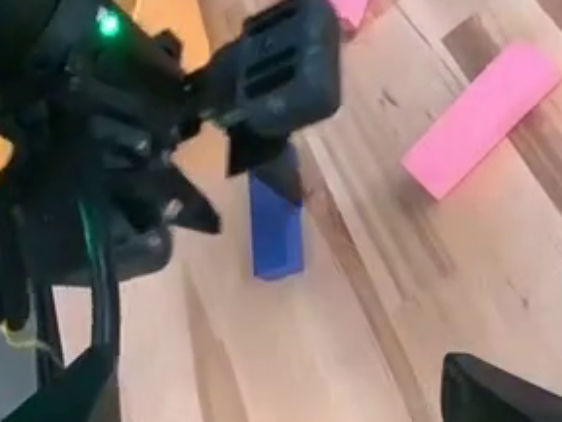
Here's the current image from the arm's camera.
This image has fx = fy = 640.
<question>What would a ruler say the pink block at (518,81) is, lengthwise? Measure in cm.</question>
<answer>7.5 cm, roughly.</answer>
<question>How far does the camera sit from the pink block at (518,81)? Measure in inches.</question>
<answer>It's 10.9 in away.</answer>
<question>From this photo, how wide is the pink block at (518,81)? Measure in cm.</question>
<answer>I'd estimate 2.7 cm.</answer>
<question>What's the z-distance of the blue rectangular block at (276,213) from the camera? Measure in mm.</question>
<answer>It's roughly 348 mm from the lens.</answer>
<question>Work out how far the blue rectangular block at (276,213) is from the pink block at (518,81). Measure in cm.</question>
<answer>Best guess: 13.7 cm.</answer>
